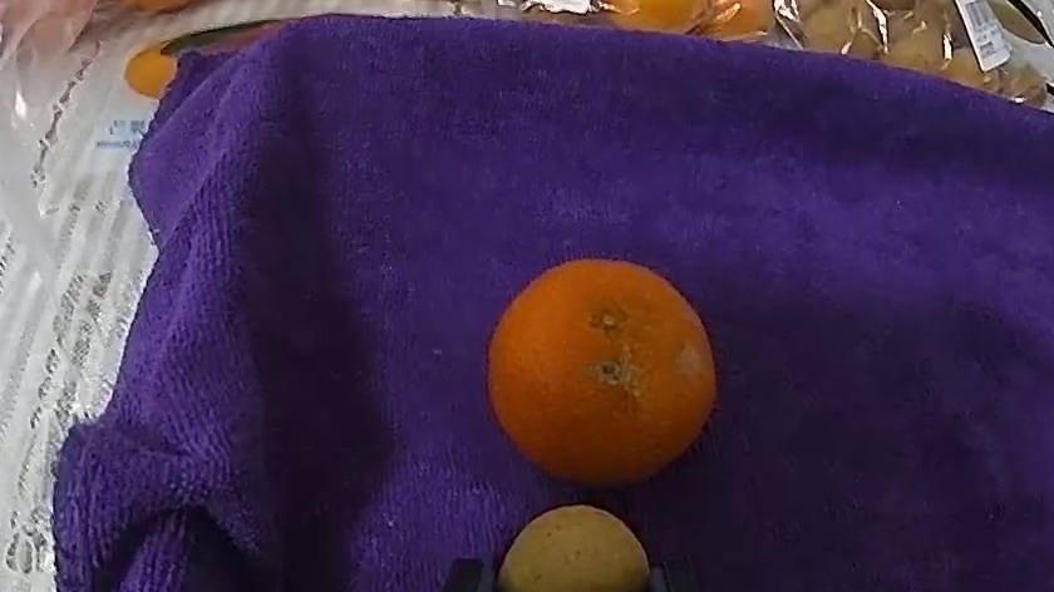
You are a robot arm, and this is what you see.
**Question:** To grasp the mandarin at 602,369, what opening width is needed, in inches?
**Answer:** Maybe 1.6 inches.

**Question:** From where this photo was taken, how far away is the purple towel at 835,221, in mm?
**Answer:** That's 202 millimetres.

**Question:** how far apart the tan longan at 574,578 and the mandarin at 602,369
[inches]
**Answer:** Roughly 1.4 inches.

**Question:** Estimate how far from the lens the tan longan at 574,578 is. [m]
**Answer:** I'd estimate 0.118 metres.

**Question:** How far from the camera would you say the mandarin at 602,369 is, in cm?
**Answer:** The camera is 12.8 centimetres from the mandarin at 602,369.

